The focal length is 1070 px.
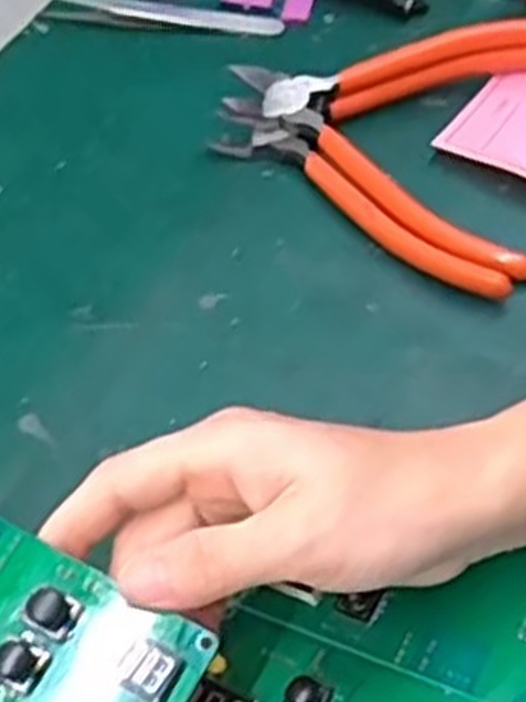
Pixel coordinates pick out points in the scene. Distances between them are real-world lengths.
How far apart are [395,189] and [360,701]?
203mm

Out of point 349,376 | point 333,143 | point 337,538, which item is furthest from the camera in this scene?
point 333,143

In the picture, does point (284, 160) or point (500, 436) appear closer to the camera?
point (500, 436)

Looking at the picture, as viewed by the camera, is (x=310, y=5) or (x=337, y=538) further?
(x=310, y=5)

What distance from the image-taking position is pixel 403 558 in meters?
0.266

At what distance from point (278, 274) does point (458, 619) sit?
0.527 ft

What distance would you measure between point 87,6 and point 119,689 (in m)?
0.347

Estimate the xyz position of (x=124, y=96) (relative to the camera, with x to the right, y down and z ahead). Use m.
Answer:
(-0.060, -0.111, 0.488)

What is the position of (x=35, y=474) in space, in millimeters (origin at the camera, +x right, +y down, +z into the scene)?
(-78, 43, 379)

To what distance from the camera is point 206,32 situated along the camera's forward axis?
505 millimetres

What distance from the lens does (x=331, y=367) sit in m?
0.391

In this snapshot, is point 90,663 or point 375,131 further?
point 375,131

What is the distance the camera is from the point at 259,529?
265mm

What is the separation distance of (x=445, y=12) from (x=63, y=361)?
0.786 feet

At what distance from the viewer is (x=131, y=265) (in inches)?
16.98

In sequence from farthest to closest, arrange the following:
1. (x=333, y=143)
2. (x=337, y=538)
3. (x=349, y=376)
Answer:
(x=333, y=143) > (x=349, y=376) > (x=337, y=538)

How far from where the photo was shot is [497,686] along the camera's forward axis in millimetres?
298

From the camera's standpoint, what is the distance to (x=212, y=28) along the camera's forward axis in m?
0.506

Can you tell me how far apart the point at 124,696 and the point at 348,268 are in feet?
0.660

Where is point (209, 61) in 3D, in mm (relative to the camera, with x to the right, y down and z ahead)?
(-23, -129, 497)

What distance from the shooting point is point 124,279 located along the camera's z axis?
0.428 m

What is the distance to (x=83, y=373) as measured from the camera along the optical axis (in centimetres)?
40.3

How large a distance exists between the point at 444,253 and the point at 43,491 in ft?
0.558
